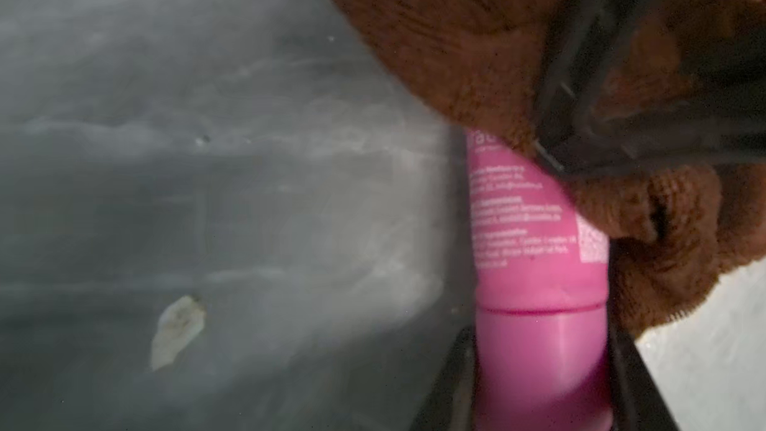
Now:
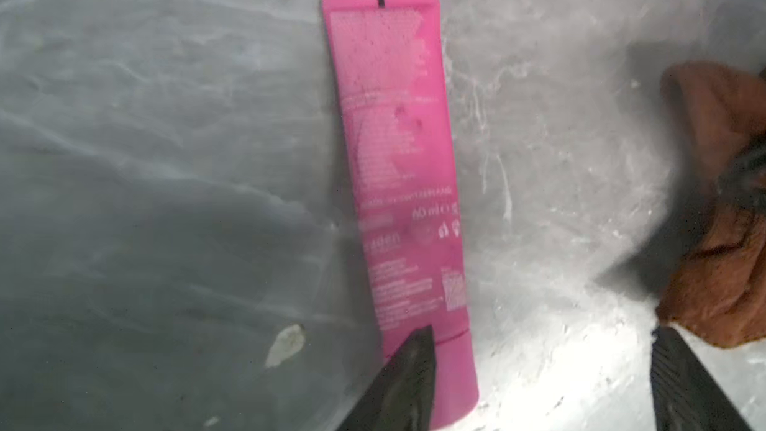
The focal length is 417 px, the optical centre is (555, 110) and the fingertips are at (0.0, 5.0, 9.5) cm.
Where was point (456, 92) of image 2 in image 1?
out of view
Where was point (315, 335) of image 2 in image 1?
[220, 304]
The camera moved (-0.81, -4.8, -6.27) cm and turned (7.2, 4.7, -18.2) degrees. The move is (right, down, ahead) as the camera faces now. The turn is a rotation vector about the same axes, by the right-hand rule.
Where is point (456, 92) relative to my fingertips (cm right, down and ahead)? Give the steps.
Match in image 1: out of view, so can't triangulate
Estimated depth: about 17.9 cm
Right of the camera = (x - centre x) * depth / focal length = (456 - 555) * 17.9 / 417 = -4.2 cm
Down from the camera = (y - centre y) * depth / focal length = (92 - 110) * 17.9 / 417 = -0.8 cm
Offset = (right, down, depth) - fingertips = (-4.2, -0.8, 17.9) - (0.0, 5.0, 9.5) = (-4.2, -5.8, 8.4) cm
Between the fingers? no
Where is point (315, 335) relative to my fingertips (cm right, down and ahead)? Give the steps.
Match in image 1: (220, 304)
Lens distortion: small
Without the rotation = (220, 304) rotated by (-7.2, -4.7, 18.2) degrees = (78, 250)
Disparity in x = 78 - 315 = -237 px
Pixels from centre = 78 - 555 = -477 px
Depth = (focal length * move right - pixels from centre * move ahead) / disparity = (417 * (-0.81) - (-477) * (-6.27)) / (-237) = (-337.77 - 2990.79) / (-237) = -3328.56 / (-237) = 14.0 cm
Right of the camera: about -8.0 cm
Down from the camera: about 7.0 cm
Offset = (right, down, depth) - fingertips = (-8.0, 7.0, 14.0) - (0.0, 5.0, 9.5) = (-8.0, 2.0, 4.5) cm
Between the fingers? no
